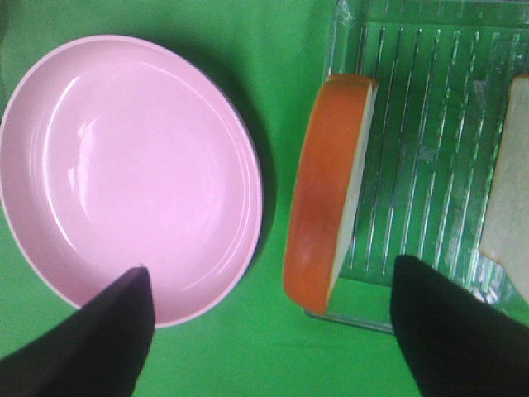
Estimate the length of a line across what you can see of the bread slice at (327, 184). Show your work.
True size ≈ 10.0 cm
Edge pixels: (307, 308), (346, 75)
Size in pixels = √((346 − 307)² + (308 − 75)²) = 236 px
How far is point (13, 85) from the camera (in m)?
0.34
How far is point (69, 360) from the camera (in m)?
0.07
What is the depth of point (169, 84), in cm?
29.9
